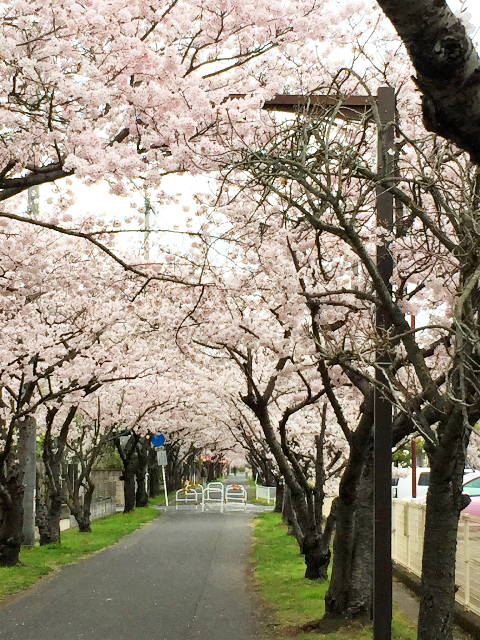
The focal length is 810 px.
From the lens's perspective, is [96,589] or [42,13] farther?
[96,589]

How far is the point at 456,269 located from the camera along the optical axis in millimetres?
6844

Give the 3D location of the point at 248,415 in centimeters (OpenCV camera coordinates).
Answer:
(35, 379, 3191)

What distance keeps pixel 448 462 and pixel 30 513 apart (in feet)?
44.7

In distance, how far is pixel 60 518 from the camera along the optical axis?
78.8ft

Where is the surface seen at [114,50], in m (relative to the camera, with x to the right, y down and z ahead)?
(-1.15, -2.47, 7.41)

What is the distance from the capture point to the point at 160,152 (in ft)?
26.8

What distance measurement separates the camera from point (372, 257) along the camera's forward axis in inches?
293

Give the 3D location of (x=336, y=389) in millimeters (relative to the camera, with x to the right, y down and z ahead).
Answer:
(1820, 1310, 15211)

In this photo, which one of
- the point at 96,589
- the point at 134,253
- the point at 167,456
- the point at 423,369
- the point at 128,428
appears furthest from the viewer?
the point at 167,456

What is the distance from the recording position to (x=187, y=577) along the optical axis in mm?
15039

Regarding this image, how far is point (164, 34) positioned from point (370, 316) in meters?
3.45

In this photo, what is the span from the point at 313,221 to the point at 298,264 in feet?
13.5

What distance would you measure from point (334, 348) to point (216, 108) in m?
2.75

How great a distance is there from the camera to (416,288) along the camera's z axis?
9031mm

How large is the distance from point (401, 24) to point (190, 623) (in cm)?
943

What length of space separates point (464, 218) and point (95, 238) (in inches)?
189

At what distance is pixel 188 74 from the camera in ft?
26.6

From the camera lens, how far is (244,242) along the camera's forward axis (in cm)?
1094

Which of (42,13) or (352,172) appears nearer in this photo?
(352,172)

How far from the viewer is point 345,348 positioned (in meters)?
9.69

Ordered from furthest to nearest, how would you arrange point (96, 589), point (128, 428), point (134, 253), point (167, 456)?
1. point (167, 456)
2. point (128, 428)
3. point (134, 253)
4. point (96, 589)

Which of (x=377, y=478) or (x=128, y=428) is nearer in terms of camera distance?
(x=377, y=478)
